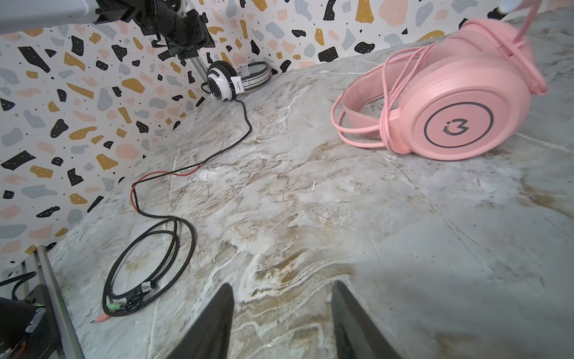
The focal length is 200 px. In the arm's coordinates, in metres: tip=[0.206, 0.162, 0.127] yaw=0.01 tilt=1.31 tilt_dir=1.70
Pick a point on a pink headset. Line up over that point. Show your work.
Pink headset: at (450, 102)
Where the gripper would land: (336, 342)
Offset right in the image ~ 0.152 m
Offset up in the image ~ 0.143 m
Image right, in the arm's axes = (cos(yaw), sin(yaw)) = (cos(0.01), sin(0.01)) = (1.000, 0.010)
Image up, in the arm's axes = (-sin(yaw), cos(yaw)) = (-0.010, 1.000)
Move = offset right * image right + offset up * image up = 0.152 * (1.000, 0.010) + 0.143 * (-0.010, 1.000) = (0.151, 0.145) m
Goal = tip + move = (0.206, 0.162) + (0.151, 0.145) = (0.357, 0.307) m
Distance to move = sqrt(0.151**2 + 0.145**2) = 0.209 m
Lined up before moving (within 0.02 m)? 0.209 >= 0.02, so no
